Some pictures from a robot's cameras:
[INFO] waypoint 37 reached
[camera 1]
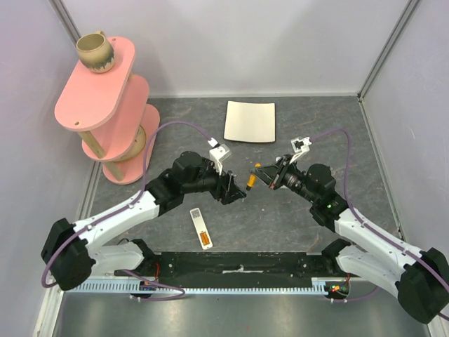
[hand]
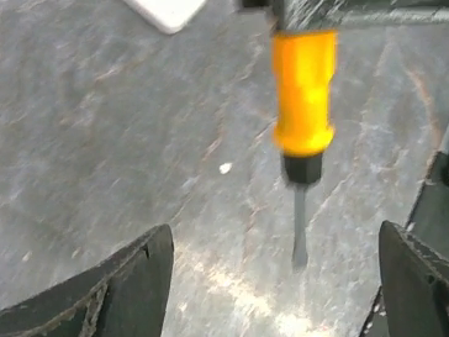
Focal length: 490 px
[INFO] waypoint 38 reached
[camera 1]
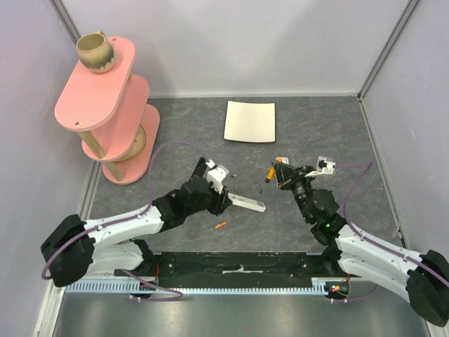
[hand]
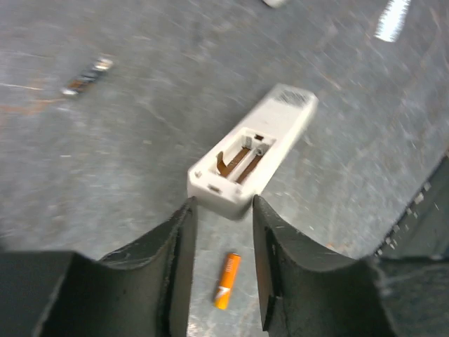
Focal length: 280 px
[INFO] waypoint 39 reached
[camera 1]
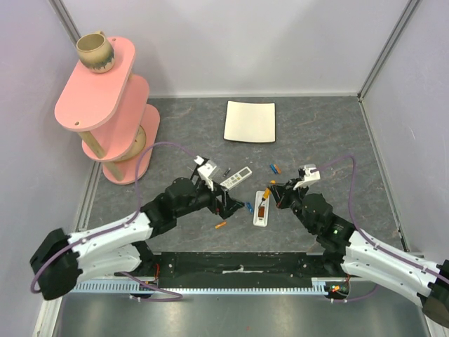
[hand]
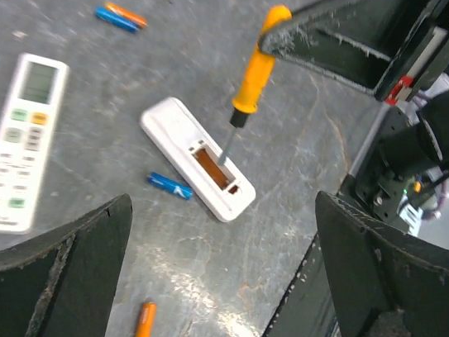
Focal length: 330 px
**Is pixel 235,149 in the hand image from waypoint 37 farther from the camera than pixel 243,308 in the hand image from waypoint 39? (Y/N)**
Y

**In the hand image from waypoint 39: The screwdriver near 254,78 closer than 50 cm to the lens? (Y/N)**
Y

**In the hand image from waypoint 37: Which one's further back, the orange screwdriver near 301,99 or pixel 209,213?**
pixel 209,213

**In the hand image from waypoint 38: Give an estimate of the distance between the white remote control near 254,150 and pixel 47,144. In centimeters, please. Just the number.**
16.0

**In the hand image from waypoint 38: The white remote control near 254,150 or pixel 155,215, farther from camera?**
pixel 155,215

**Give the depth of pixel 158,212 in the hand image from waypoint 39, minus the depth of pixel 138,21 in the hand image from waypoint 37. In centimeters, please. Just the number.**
-6.1

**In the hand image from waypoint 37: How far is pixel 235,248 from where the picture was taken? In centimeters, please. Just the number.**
33.1

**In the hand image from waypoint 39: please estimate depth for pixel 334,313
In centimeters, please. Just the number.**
33.4

